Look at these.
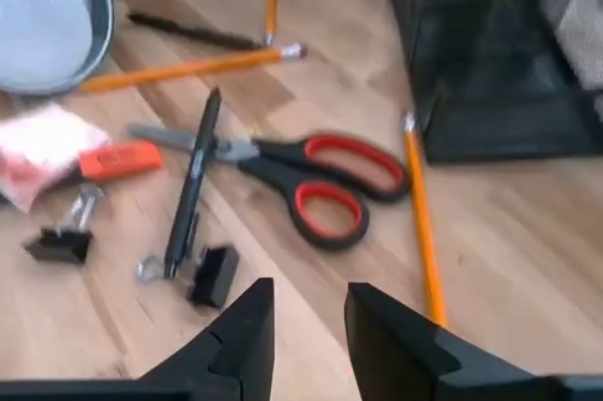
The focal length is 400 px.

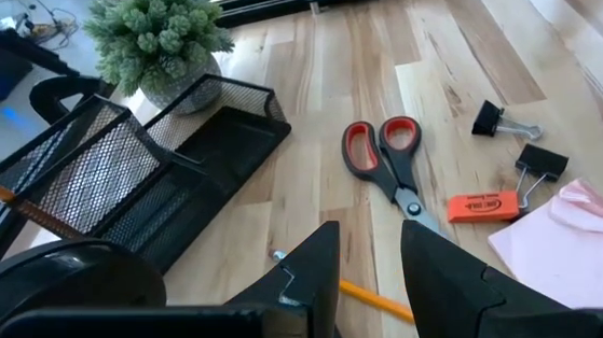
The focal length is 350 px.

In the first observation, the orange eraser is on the left.
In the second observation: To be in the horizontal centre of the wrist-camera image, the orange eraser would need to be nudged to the left.
